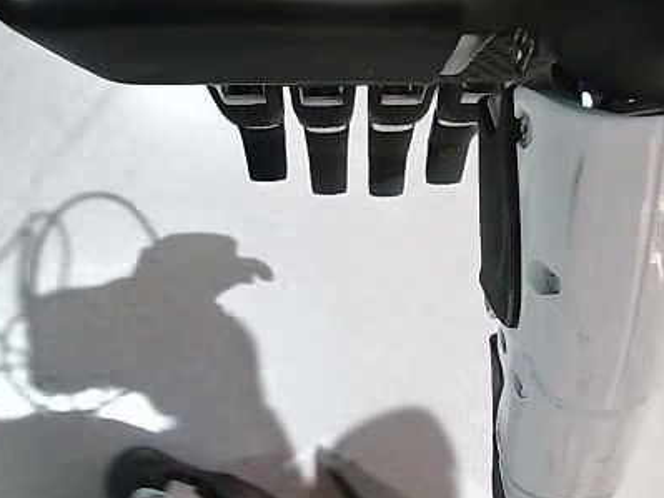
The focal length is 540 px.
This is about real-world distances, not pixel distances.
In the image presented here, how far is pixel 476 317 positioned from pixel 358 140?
26.4cm

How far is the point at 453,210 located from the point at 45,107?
0.464 metres

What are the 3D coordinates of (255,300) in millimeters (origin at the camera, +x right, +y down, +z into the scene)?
(-81, 55, 584)

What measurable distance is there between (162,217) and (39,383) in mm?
186

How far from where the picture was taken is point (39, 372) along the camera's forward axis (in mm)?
511

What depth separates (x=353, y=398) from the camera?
60.6cm

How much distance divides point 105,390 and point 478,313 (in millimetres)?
424

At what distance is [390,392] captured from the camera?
0.621m

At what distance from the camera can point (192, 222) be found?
0.572 metres

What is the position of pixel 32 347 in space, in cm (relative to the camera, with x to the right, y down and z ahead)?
(-27.0, 8.8, 51.1)

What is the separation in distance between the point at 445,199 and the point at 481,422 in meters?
0.277

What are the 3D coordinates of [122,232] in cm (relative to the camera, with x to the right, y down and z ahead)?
(-20.7, -1.7, 54.9)

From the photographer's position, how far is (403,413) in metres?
0.622

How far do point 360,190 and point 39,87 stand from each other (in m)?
0.346

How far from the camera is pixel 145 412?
0.534 metres

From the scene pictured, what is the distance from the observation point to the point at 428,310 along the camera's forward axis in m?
0.650

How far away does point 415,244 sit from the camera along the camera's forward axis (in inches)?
25.81

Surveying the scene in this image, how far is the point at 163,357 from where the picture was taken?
1.793 feet
